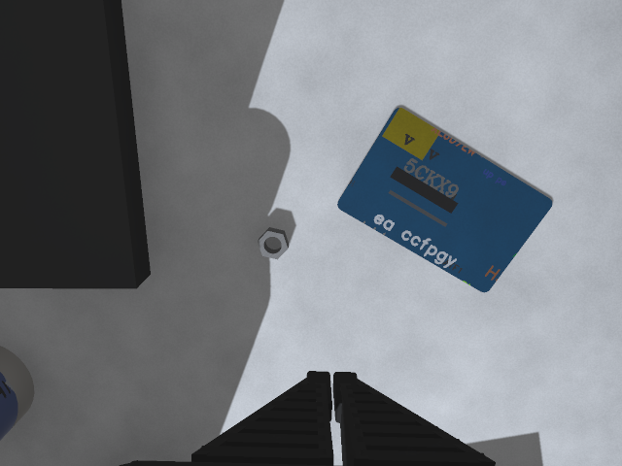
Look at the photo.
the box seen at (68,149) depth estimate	8.7 inches
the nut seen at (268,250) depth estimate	9.7 inches
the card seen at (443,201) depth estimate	9.4 inches
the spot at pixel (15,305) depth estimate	10.4 inches
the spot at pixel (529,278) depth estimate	9.8 inches
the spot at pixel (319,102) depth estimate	9.1 inches
